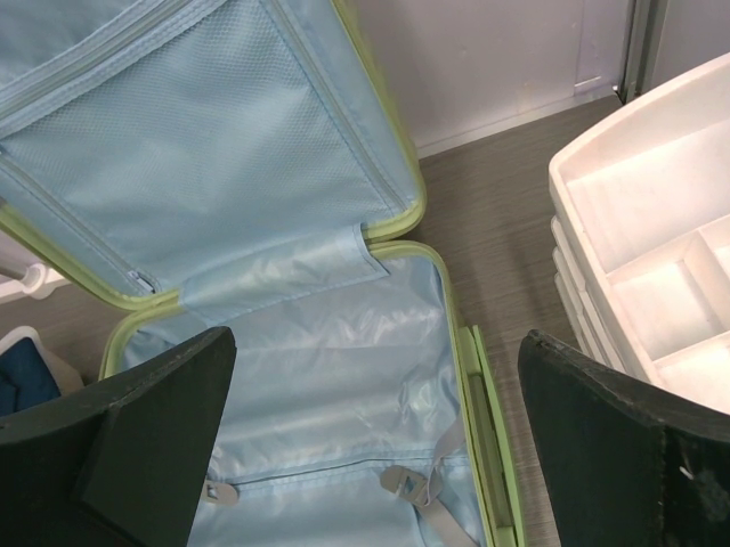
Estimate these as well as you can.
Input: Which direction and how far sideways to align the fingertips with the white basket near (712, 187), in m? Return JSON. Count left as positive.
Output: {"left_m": -0.230}
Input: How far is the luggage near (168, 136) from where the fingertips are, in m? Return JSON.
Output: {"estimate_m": 0.404}
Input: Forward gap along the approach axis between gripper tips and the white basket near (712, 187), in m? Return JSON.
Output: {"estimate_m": 0.181}
